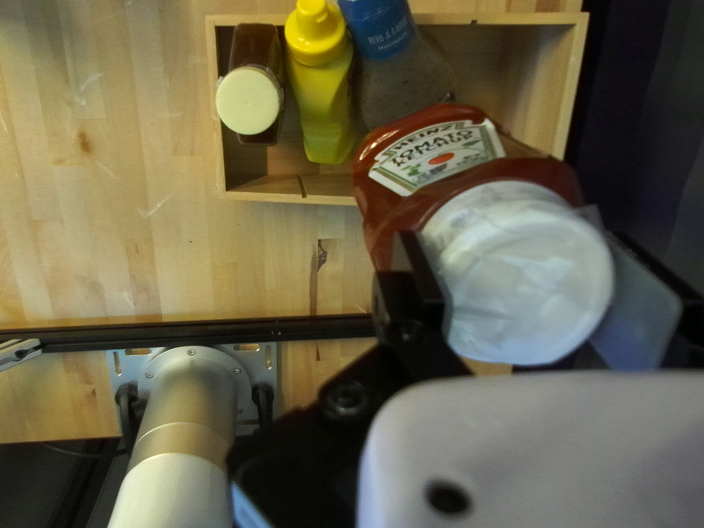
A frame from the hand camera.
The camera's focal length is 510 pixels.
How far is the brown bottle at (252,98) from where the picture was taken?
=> 268 mm.
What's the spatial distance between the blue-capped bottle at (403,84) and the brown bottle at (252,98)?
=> 151 mm.
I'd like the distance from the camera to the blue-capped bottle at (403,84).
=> 380 mm.
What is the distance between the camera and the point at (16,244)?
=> 484 mm.
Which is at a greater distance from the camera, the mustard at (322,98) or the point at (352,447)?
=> The mustard at (322,98).
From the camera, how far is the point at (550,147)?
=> 409 mm.
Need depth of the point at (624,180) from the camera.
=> 665 mm.
